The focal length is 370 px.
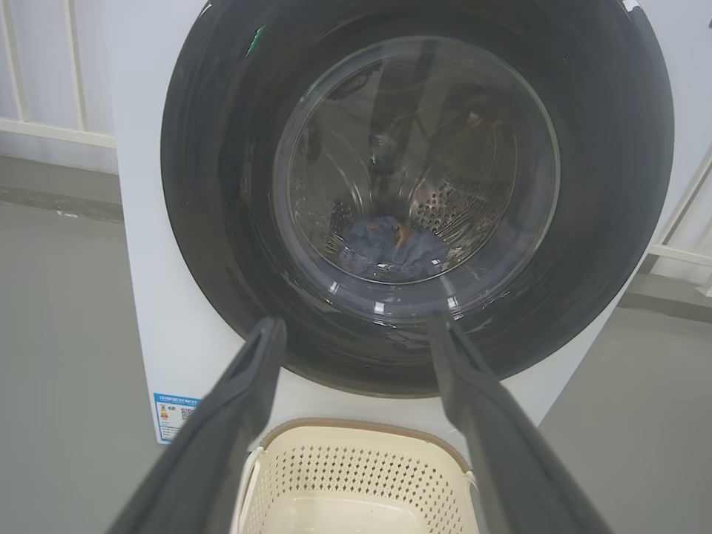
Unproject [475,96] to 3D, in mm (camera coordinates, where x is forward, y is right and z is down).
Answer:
(335, 113, -162)

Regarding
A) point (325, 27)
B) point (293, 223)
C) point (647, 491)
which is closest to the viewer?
point (325, 27)

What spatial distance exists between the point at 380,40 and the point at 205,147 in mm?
173

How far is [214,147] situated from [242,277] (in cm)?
13.1

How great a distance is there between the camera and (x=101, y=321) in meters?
0.763

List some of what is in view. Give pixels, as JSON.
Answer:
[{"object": "clothes", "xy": [389, 244]}]

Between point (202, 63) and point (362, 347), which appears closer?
point (202, 63)

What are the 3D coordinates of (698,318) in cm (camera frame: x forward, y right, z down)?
(125.0, 125.3, 19.1)

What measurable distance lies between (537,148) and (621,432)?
735 millimetres

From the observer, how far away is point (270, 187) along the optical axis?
14.50 inches

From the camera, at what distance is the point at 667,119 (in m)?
0.287

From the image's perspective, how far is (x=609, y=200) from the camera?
0.327m

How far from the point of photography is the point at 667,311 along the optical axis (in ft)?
4.108

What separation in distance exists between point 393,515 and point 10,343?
2.461ft

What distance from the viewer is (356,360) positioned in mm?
417

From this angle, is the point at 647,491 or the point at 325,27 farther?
the point at 647,491

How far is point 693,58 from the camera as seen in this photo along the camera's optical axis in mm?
303

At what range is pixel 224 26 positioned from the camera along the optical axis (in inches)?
10.34
